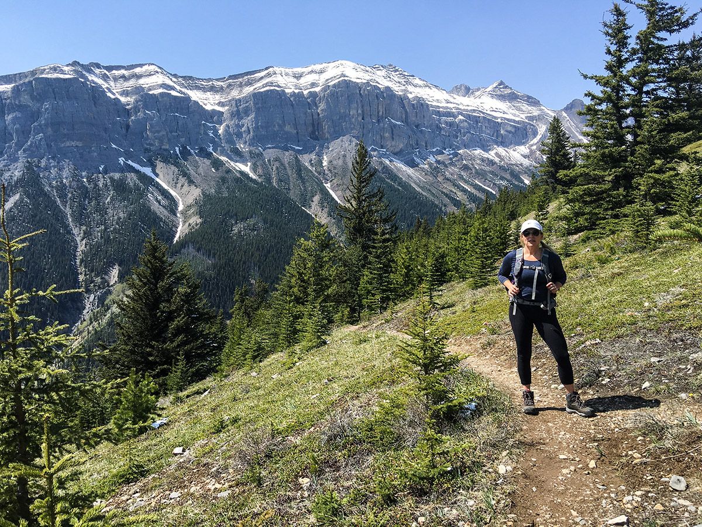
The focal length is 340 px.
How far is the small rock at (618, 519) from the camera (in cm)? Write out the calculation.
Endpoints: (607, 521), (628, 520)
Physical size ≈ 22.3 cm
Size in the image = √((628 - 607)² + (521 - 520)²) = 21 px
Depth = focal length × physical size / size in the image = 340 × 22.3 / 21 = 361.0 cm
